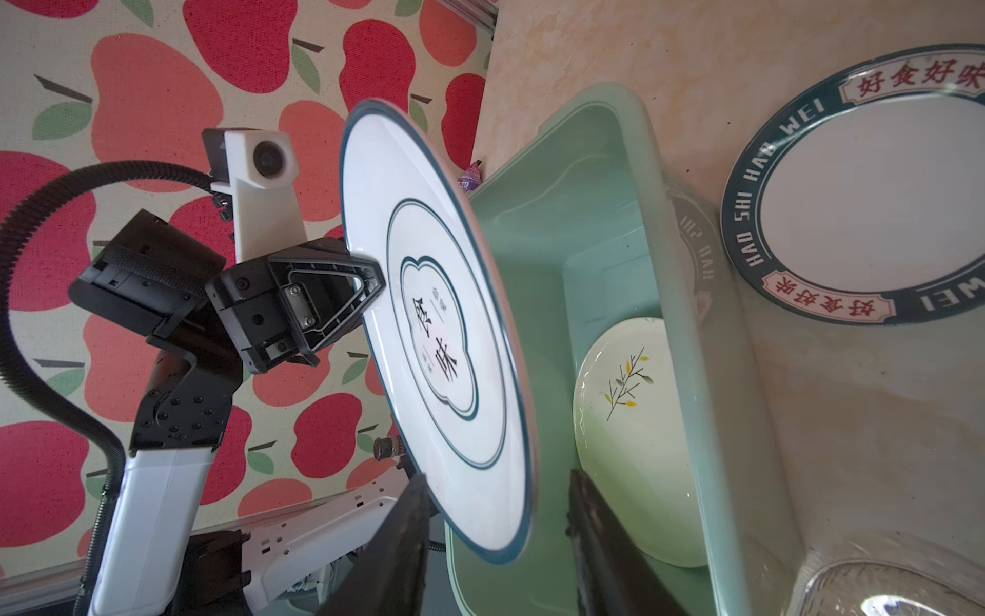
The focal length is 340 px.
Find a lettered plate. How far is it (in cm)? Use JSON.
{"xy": [863, 196], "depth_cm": 26.0}
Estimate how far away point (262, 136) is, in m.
0.190
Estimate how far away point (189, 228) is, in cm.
52.2
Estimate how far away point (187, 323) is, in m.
0.245
